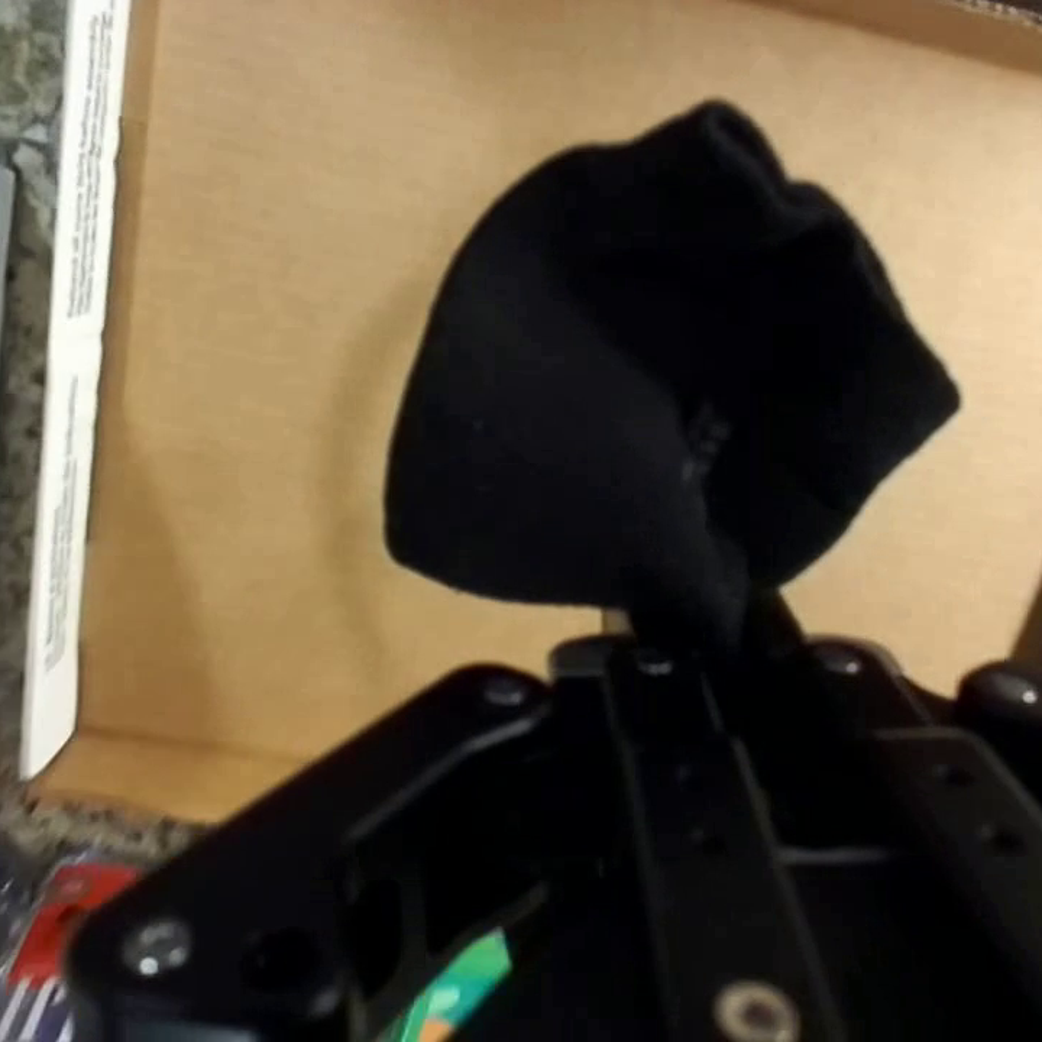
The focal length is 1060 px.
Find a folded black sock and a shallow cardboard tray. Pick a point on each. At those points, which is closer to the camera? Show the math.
Folded black sock: pixel (553, 434), depth: about 13.5 cm
Shallow cardboard tray: pixel (248, 476), depth: about 38.3 cm
Comparison: 13.5 < 38.3
Closer: folded black sock
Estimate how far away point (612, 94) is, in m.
0.34
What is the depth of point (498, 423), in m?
0.14
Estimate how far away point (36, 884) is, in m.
0.43
